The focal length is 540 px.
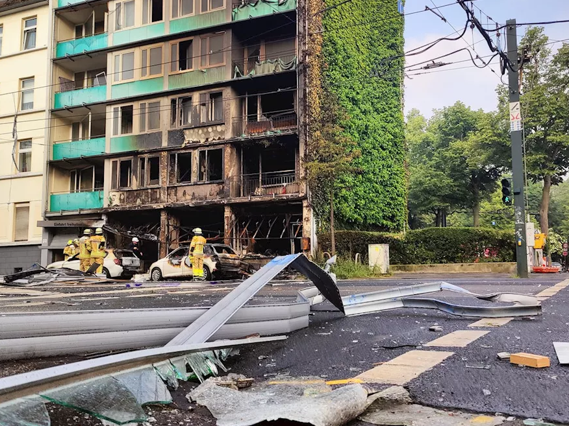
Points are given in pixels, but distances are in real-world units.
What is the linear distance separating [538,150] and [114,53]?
81.7 ft

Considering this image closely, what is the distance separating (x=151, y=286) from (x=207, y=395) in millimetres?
12406

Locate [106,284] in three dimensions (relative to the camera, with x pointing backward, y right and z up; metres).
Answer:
(-16.13, -5.18, -2.09)

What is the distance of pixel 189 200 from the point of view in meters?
25.7

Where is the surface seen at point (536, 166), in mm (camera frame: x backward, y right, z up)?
(-31900, 15092, 2758)

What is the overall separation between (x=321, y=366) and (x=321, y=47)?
23489 mm

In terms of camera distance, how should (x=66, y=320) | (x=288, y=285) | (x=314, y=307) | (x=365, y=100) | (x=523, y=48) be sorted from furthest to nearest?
1. (x=365, y=100)
2. (x=523, y=48)
3. (x=288, y=285)
4. (x=314, y=307)
5. (x=66, y=320)

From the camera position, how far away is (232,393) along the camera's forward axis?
266 centimetres

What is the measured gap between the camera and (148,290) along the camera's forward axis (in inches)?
500

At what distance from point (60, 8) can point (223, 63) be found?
37.1 ft

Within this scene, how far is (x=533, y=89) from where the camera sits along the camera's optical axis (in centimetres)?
3199

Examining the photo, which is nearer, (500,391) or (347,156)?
(500,391)

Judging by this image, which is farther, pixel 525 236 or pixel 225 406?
pixel 525 236

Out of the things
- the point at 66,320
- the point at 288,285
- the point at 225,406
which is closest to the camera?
the point at 225,406

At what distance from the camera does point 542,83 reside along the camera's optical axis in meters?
32.4

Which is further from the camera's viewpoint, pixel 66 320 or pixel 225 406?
pixel 66 320

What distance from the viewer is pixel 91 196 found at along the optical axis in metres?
28.6

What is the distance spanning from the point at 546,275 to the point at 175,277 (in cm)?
1326

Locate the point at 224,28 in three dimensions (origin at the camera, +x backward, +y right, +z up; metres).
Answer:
(-25.47, -2.78, 8.62)

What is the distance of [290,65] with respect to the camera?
24.0 metres

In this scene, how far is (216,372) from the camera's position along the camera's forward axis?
326 cm

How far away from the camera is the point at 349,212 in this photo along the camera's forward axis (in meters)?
25.6

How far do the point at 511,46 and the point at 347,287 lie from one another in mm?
9378
